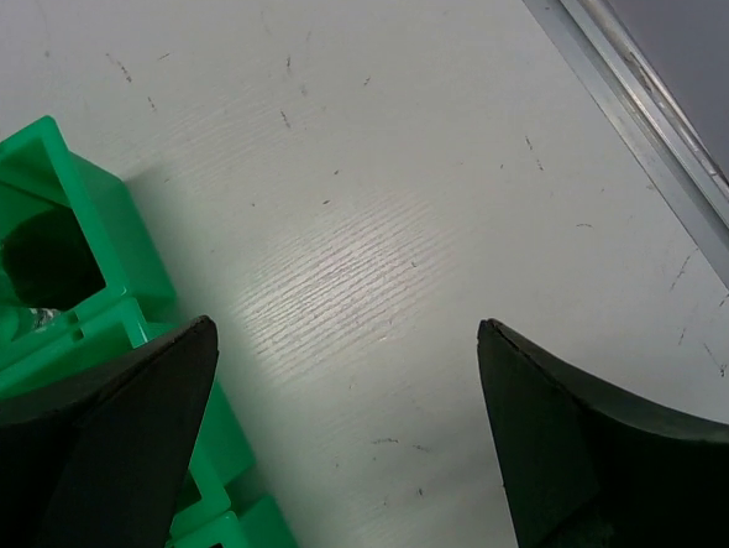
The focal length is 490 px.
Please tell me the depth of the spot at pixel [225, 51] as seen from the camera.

Roughly 36.0 centimeters

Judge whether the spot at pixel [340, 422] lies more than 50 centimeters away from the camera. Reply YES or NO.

NO

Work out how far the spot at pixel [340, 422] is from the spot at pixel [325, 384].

Roughly 2.6 centimeters

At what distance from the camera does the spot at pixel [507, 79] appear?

Roughly 33.3 centimeters

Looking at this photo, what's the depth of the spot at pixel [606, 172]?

Roughly 31.5 centimeters

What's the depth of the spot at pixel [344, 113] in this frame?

Roughly 34.2 centimeters

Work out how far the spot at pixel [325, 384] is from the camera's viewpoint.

Roughly 31.5 centimeters

